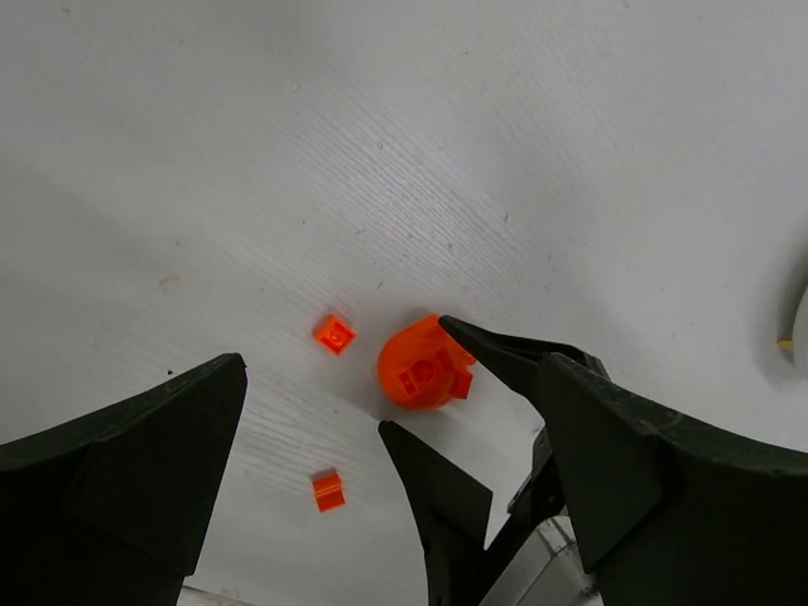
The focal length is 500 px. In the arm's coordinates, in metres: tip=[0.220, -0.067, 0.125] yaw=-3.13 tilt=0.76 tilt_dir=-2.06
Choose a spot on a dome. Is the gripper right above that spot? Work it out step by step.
Dome: at (421, 370)
Where the gripper would land: (300, 291)
Gap right in the picture ≈ 0.061 m
Gap up in the picture ≈ -0.048 m
Picture right, in the arm's axes = (cos(yaw), sin(yaw)) = (cos(-3.13), sin(-3.13)) = (-1.000, -0.012)
Picture up, in the arm's axes = (-sin(yaw), cos(yaw)) = (0.012, -1.000)
Move = gap right × picture right + gap up × picture up = 0.061 × (-1.000, -0.012) + (-0.048) × (0.012, -1.000) = (-0.062, 0.047) m
New position = tip + move = (0.220, -0.067) + (-0.062, 0.047) = (0.158, -0.020) m
Distance to move = √((-0.062)² + 0.047²) = 0.078 m
Lined up (within 0.02 m)? 0.078 ≥ 0.02, so no
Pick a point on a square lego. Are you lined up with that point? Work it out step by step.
Square lego: at (333, 333)
Where the gripper would land: (300, 291)
Gap right in the picture ≈ 0.015 m
Gap up in the picture ≈ -0.023 m
Picture right, in the arm's axes = (cos(yaw), sin(yaw)) = (cos(-3.13), sin(-3.13)) = (-1.000, -0.012)
Picture up, in the arm's axes = (-sin(yaw), cos(yaw)) = (0.012, -1.000)
Move = gap right × picture right + gap up × picture up = 0.015 × (-1.000, -0.012) + (-0.023) × (0.012, -1.000) = (-0.015, 0.023) m
New position = tip + move = (0.220, -0.067) + (-0.015, 0.023) = (0.205, -0.044) m
Distance to move = √((-0.015)² + 0.023²) = 0.027 m
Lined up (within 0.02 m)? 0.027 ≥ 0.02, so no
